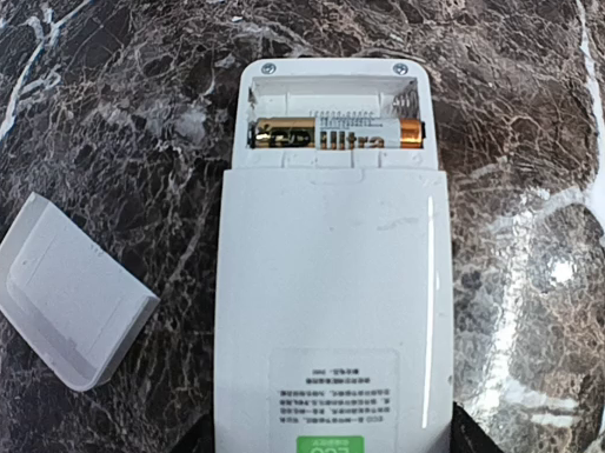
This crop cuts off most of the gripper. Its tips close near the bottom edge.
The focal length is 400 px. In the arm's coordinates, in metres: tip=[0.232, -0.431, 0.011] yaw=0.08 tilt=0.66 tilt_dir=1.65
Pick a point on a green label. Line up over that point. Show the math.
Green label: pixel (314, 448)
Going straight down, the gripper lands at: (331, 431)
Gap right in the picture ≈ -0.004 m
Gap up in the picture ≈ -0.001 m
Picture right, in the arm's axes = (cos(yaw), sin(yaw)) = (cos(0.08), sin(0.08)) = (0.997, 0.080)
Picture up, in the arm's axes = (-sin(yaw), cos(yaw)) = (-0.080, 0.997)
Move = gap right * picture right + gap up * picture up = -0.004 * (0.997, 0.080) + (-0.001) * (-0.080, 0.997) = (-0.004, -0.001) m
New position = tip + move = (0.232, -0.431) + (-0.004, -0.001) = (0.228, -0.432) m
Length of the move = sqrt((-0.004)^2 + (-0.001)^2) = 0.004 m
Lined up before the move (within 0.02 m)? 0.004 < 0.02, so yes
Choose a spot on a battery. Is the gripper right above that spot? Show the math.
Battery: pixel (323, 133)
Going straight down, the gripper lands at: (331, 431)
Gap right in the picture ≈ -0.001 m
Gap up in the picture ≈ 0.074 m
Picture right, in the arm's axes = (cos(yaw), sin(yaw)) = (cos(0.08), sin(0.08)) = (0.997, 0.080)
Picture up, in the arm's axes = (-sin(yaw), cos(yaw)) = (-0.080, 0.997)
Move = gap right * picture right + gap up * picture up = -0.001 * (0.997, 0.080) + 0.074 * (-0.080, 0.997) = (-0.007, 0.074) m
New position = tip + move = (0.232, -0.431) + (-0.007, 0.074) = (0.225, -0.357) m
Length of the move = sqrt((-0.007)^2 + 0.074^2) = 0.074 m
Lined up (within 0.02 m)? 0.074 >= 0.02, so no
